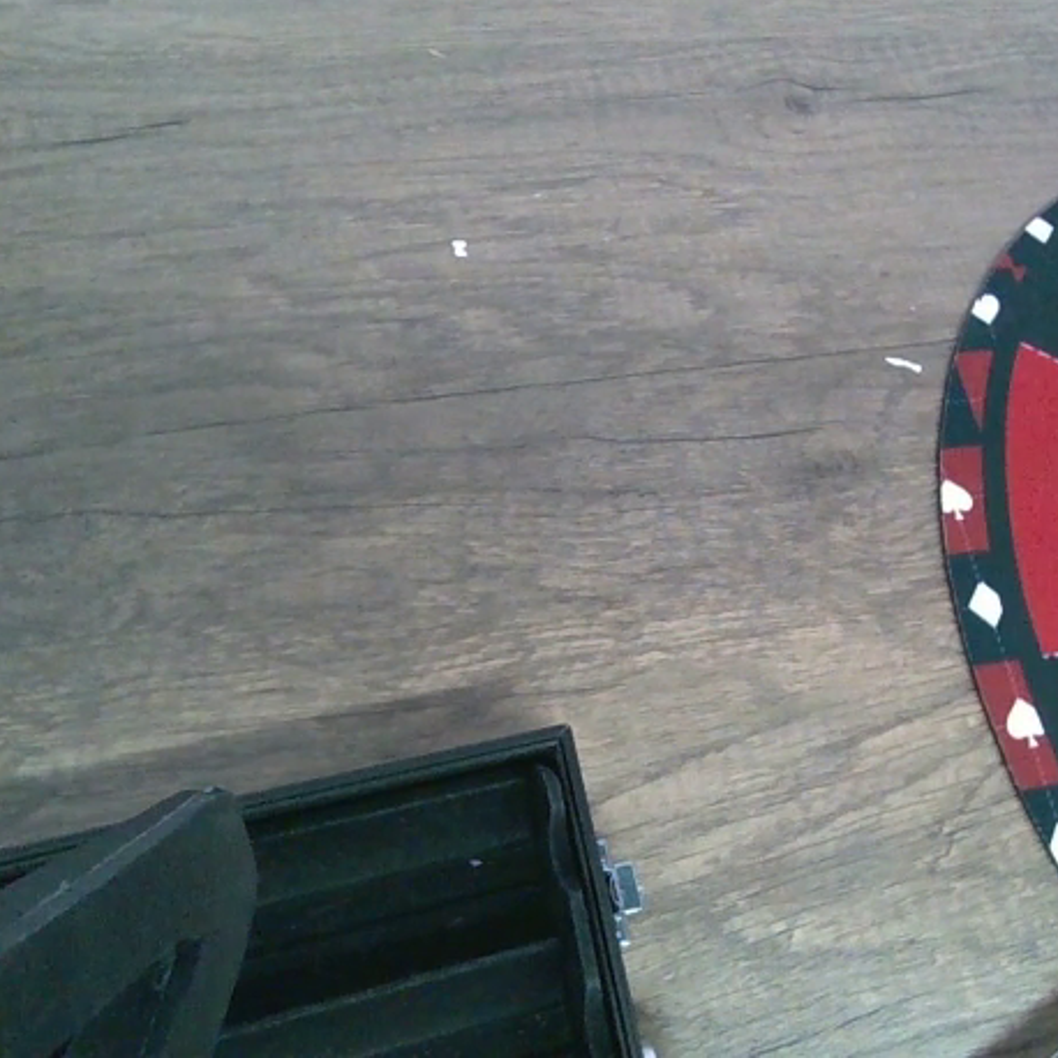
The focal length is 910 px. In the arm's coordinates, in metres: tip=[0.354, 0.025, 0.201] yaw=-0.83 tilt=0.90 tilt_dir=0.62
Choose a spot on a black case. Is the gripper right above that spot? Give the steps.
Black case: pixel (440, 909)
Spot straight below the gripper: (587, 905)
Offset right in the image ≈ -0.039 m
Offset up in the image ≈ 0.000 m
Image right, in the arm's axes = (cos(yaw), sin(yaw)) = (cos(-0.83), sin(-0.83)) = (0.675, -0.738)
Image up, in the arm's axes = (-sin(yaw), cos(yaw)) = (0.738, 0.675)
Move = offset right * image right + offset up * image up = -0.039 * (0.675, -0.738) + 0.000 * (0.738, 0.675) = (-0.026, 0.029) m
Goal = tip + move = (0.354, 0.025) + (-0.026, 0.029) = (0.328, 0.054) m
Distance to move = sqrt((-0.026)^2 + 0.029^2) = 0.039 m
Lined up (within 0.02 m)? 0.039 >= 0.02, so no
